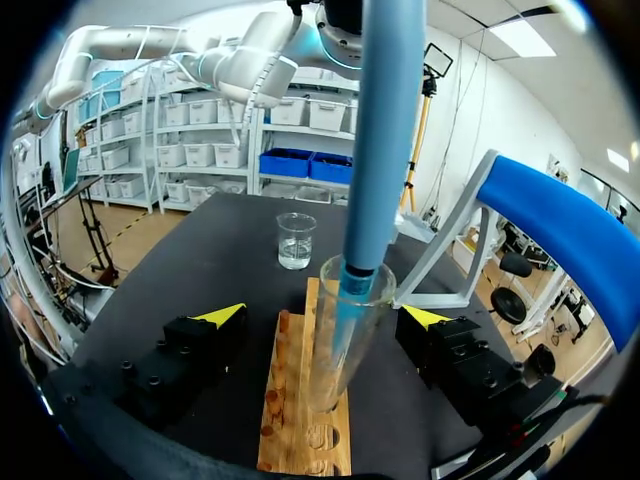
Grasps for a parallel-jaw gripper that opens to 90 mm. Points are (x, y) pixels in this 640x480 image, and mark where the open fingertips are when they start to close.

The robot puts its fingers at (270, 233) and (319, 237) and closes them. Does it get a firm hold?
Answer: Yes

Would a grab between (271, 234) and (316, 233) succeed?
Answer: Yes

